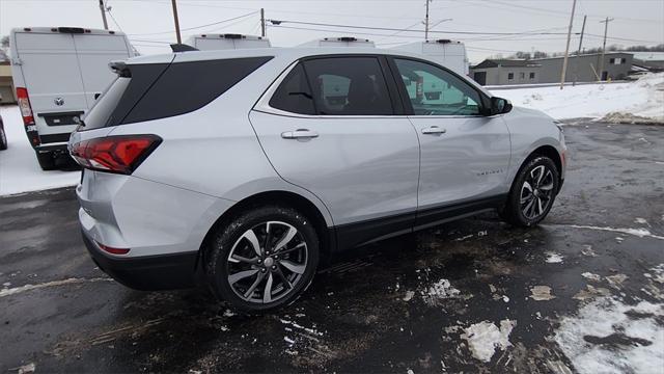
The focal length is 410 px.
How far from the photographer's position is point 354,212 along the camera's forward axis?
306 cm

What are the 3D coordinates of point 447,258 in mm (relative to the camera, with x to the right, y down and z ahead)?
(1053, 647, 3744)

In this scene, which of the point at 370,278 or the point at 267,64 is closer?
the point at 267,64

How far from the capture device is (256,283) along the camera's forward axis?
2805 mm

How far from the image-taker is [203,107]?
255cm

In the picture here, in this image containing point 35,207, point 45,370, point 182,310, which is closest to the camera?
point 45,370

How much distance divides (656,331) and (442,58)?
1222 centimetres

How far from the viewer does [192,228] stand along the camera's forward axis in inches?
97.5

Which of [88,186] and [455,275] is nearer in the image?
[88,186]

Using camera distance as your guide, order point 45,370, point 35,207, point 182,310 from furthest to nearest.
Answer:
1. point 35,207
2. point 182,310
3. point 45,370

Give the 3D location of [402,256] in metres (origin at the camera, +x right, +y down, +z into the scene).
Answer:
(0.65, 0.64, 3.82)

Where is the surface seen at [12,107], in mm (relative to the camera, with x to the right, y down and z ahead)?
(-22819, -5677, 29406)

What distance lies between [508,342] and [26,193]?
727 cm

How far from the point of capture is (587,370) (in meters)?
2.28

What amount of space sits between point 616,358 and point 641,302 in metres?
0.80

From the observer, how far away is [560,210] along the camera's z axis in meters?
4.95

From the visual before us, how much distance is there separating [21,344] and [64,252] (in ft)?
5.44

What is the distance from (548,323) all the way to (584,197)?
11.1 ft

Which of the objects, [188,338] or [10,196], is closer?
[188,338]

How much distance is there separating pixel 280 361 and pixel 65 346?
1410 mm

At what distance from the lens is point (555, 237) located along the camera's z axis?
4.14 m

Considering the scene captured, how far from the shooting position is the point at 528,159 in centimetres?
416

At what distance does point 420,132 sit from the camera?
128 inches
